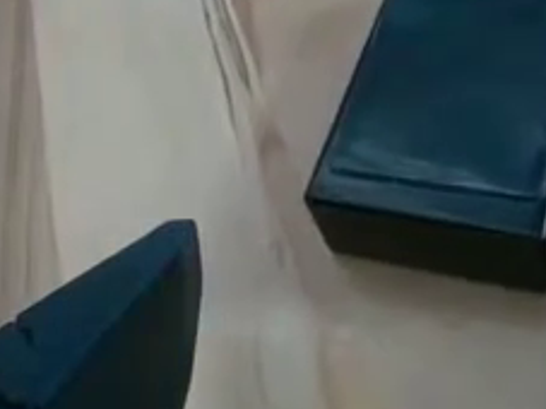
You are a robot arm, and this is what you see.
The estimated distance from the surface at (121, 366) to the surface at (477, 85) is 6.2 cm.
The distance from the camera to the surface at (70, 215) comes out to 14.1 cm.
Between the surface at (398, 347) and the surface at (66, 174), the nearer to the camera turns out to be the surface at (398, 347).
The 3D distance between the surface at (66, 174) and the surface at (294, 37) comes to 4.9 cm.
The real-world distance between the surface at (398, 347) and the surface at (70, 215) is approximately 6.4 cm.
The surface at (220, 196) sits 13.2 cm from the camera.
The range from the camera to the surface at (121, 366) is 7.7 cm.
